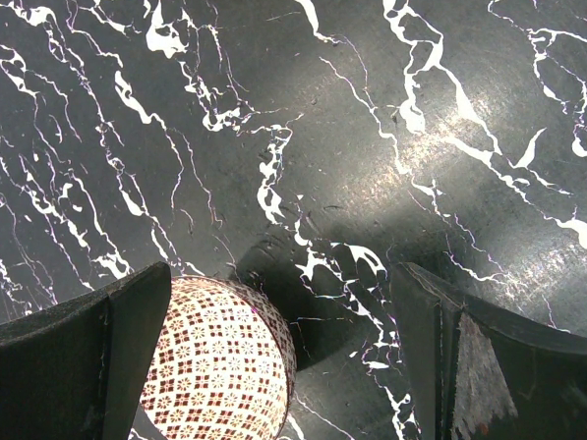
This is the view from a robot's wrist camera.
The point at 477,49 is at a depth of 207 millimeters.
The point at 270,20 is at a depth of 253 millimeters.
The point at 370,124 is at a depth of 233 millimeters.
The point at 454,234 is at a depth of 219 millimeters.
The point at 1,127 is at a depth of 372 millimeters.
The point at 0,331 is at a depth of 79 millimeters.
